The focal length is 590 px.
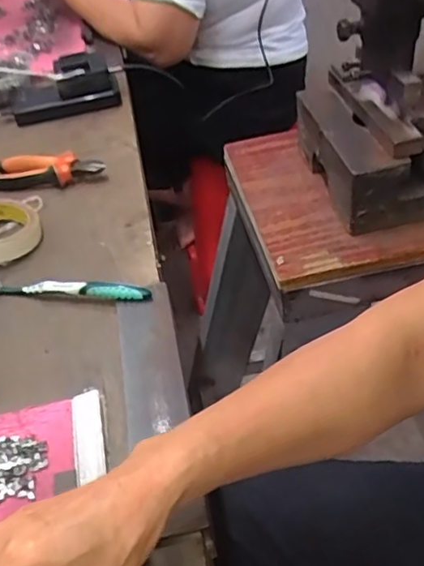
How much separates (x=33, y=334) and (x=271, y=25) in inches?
33.28

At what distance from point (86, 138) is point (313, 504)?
0.550m

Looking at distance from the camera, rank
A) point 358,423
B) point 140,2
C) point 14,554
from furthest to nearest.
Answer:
point 140,2
point 358,423
point 14,554

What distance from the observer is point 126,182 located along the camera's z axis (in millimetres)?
723

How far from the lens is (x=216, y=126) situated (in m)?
1.169

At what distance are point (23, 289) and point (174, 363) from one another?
0.191m

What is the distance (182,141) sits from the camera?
1.138m

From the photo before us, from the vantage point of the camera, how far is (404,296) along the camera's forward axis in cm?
41.7

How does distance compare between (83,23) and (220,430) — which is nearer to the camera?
(220,430)

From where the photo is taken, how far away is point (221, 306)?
3.297 ft

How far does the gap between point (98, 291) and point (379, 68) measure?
357mm

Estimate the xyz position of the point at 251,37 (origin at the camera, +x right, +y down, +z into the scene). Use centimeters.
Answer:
(7.7, -47.1, 114.8)

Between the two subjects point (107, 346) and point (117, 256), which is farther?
point (117, 256)

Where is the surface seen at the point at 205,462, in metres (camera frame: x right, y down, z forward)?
(-0.004, 0.106, 0.345)

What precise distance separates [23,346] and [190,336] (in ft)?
3.236

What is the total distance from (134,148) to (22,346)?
1.136ft

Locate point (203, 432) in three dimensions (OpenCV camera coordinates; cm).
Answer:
(-0.5, 9.2, 35.9)

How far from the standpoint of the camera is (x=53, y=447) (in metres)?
0.436

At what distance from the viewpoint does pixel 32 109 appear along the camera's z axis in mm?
873

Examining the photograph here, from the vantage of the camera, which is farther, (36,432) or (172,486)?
(36,432)

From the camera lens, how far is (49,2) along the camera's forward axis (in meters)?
1.205

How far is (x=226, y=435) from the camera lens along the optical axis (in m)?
0.356

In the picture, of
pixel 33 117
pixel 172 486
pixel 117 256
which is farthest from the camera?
pixel 33 117
